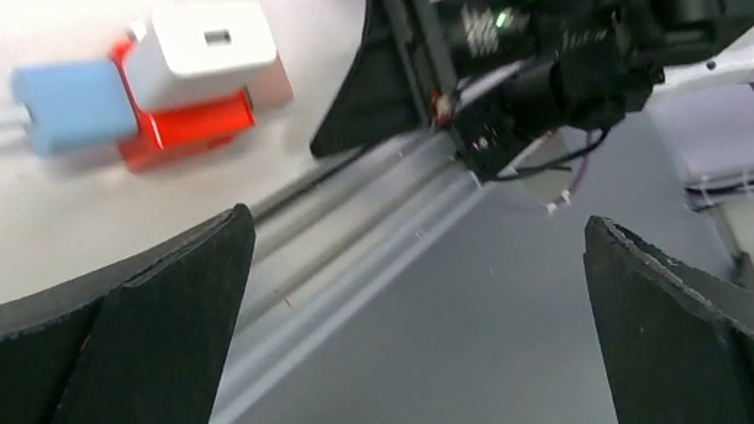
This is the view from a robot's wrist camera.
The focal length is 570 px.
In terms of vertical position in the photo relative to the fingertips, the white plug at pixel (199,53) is further up.
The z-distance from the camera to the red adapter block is 11.5 in.
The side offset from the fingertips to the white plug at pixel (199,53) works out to 4.1 in left.
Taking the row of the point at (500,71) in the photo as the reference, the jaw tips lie below it.
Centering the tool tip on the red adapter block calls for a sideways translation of 5.2 in left.
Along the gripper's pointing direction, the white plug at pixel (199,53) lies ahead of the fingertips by 4.6 in.
